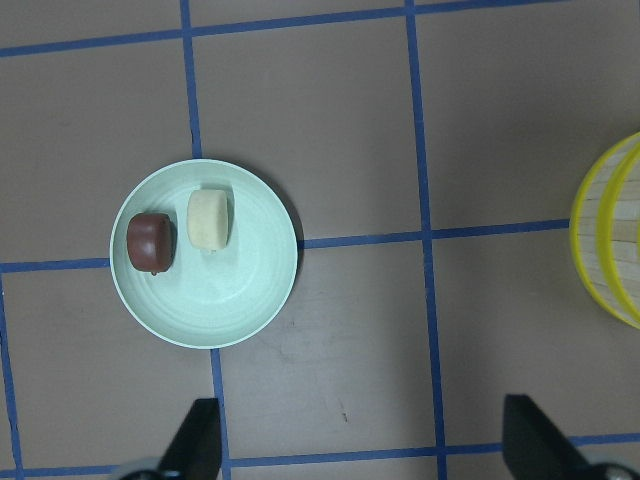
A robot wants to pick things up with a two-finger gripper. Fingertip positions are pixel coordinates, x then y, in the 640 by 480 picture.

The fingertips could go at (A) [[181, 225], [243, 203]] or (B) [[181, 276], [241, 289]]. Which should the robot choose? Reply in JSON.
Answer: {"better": "A", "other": "misses"}

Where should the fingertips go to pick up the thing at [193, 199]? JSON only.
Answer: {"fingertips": [[212, 256], [214, 182]]}

